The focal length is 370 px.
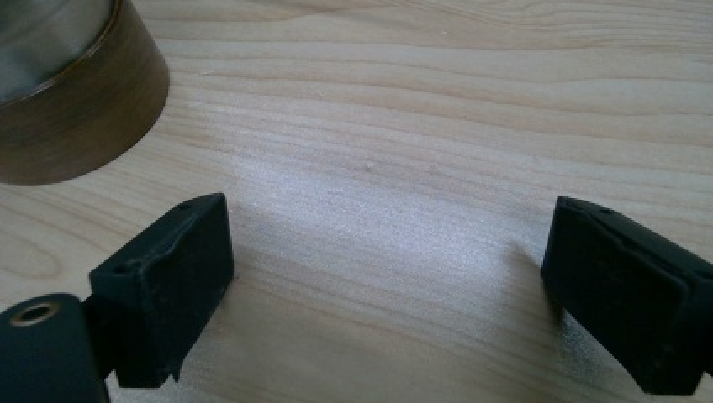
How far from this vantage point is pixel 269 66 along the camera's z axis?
0.438ft

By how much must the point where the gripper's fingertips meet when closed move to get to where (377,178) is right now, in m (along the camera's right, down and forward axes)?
(-0.002, -0.013, 0.000)

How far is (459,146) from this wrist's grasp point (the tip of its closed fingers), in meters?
0.035

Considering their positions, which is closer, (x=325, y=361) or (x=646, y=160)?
(x=325, y=361)

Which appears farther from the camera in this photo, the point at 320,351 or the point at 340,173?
the point at 340,173

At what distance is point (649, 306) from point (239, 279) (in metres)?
0.089

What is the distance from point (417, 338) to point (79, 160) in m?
0.110

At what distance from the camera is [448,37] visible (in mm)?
140

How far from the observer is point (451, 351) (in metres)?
0.090

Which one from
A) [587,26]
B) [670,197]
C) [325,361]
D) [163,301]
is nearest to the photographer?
[163,301]

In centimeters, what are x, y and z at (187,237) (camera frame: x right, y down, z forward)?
(-3.2, 0.7, 6.8)

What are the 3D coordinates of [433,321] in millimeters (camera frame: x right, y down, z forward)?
(20, 31, 94)

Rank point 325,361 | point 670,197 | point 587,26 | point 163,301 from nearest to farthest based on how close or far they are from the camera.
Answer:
point 163,301 < point 325,361 < point 670,197 < point 587,26

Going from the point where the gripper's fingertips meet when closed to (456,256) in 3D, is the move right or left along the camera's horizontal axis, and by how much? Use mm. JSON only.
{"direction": "right", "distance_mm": 19}

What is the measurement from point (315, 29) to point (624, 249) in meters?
0.126

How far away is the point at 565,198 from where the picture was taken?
0.082m

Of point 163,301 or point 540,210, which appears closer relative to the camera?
point 163,301

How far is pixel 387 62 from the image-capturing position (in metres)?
0.134

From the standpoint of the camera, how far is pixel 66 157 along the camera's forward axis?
0.347 ft

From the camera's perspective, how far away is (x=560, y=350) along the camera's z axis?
0.090 m

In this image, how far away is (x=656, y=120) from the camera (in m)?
0.123

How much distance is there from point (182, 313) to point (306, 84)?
9.0 cm

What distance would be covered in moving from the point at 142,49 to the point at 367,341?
0.109 m

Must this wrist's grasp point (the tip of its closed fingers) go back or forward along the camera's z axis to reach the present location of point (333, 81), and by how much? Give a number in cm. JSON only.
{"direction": "forward", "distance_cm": 1.8}

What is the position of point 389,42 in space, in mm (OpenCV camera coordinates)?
(13, -60, 139)

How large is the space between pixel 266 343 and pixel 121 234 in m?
0.054

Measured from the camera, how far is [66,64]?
0.092 m
